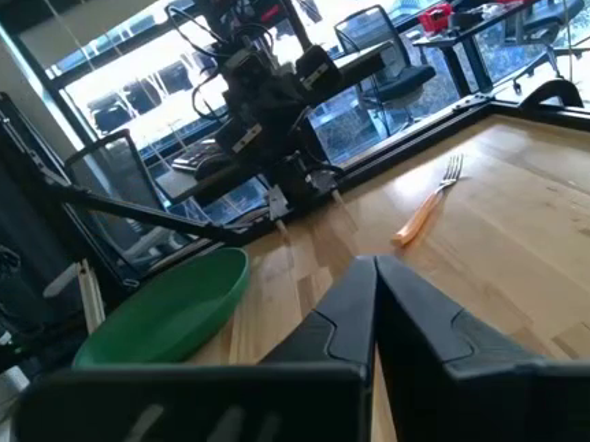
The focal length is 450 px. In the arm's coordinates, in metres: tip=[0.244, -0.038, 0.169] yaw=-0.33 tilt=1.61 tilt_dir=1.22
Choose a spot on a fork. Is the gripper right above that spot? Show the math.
Fork: at (407, 231)
Where the gripper would land: below the picture
Error right in the picture ≈ 0.002 m
Error up in the picture ≈ 0.380 m
Picture right, in the arm's axes = (cos(yaw), sin(yaw)) = (cos(-0.33), sin(-0.33)) = (0.946, -0.324)
Picture up, in the arm's axes = (-sin(yaw), cos(yaw)) = (0.324, 0.946)
Move = error right × picture right + error up × picture up = 0.002 × (0.946, -0.324) + 0.380 × (0.324, 0.946) = (0.125, 0.359) m
Goal = tip + move = (0.244, -0.038) + (0.125, 0.359) = (0.369, 0.321) m
Length of the move = √(0.125² + 0.359²) = 0.380 m
Lined up (within 0.02 m)? 0.380 ≥ 0.02, so no
